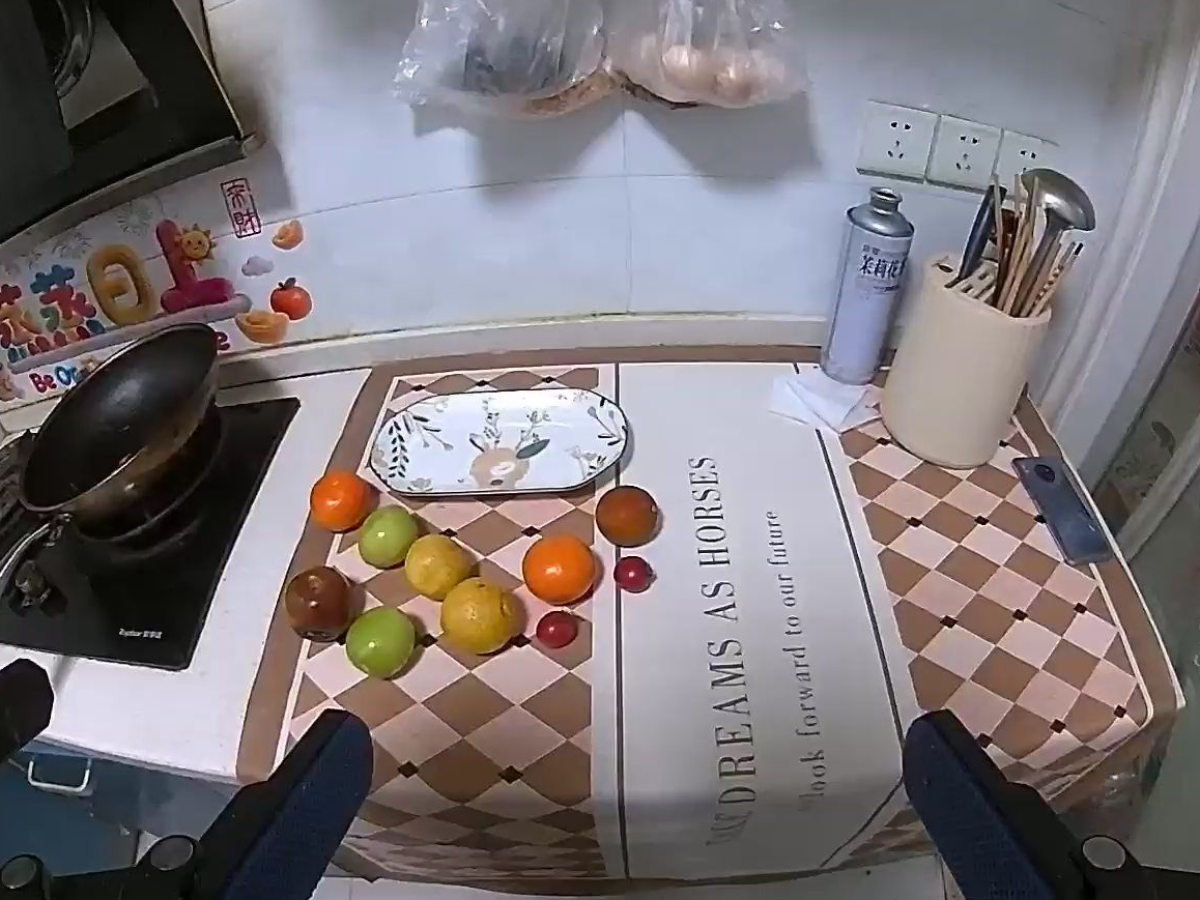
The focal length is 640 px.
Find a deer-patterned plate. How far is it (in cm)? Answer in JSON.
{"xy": [477, 442], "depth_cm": 69.0}
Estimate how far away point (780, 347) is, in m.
0.813
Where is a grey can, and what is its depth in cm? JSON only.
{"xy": [880, 236], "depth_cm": 61.2}
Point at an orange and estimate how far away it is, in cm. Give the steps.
Location: (558, 569)
Edges: (522, 569), (596, 569)
Span in the image = 596 - 522 = 74 px
True span ~ 6.4 cm
Depth = focal length * true span / span in the image = 640 * 6.4 / 74 = 55.4 cm
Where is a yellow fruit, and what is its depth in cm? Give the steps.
Location: (477, 615)
Edges: (452, 590), (505, 643)
Span in the image = sqrt((505 - 452)**2 + (643 - 590)**2) = 75 px
True span ~ 6.2 cm
Depth = focal length * true span / span in the image = 640 * 6.2 / 75 = 52.9 cm
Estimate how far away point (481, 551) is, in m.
0.603
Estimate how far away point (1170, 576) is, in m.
0.598
